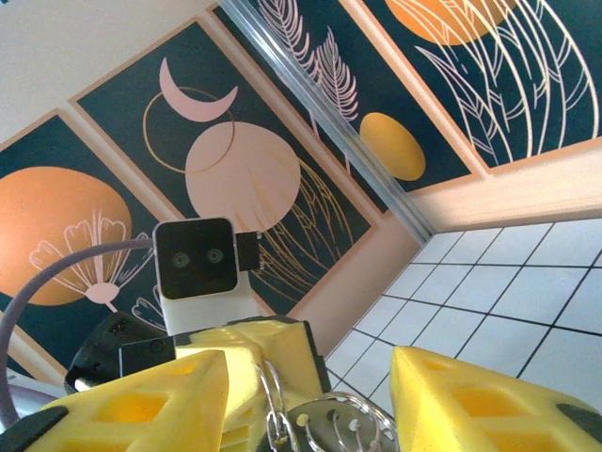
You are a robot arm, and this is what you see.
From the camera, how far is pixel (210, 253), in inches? It's about 7.9 inches away.
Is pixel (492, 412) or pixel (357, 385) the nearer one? Going with pixel (492, 412).
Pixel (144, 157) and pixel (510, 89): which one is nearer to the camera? Pixel (510, 89), by the look of it.
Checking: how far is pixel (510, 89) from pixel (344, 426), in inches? About 22.2 inches.
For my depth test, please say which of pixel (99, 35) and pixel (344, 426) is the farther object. Pixel (99, 35) sits farther back.
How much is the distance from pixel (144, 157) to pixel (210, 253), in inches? It's about 25.2 inches.
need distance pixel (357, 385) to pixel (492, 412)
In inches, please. ~23.8 inches
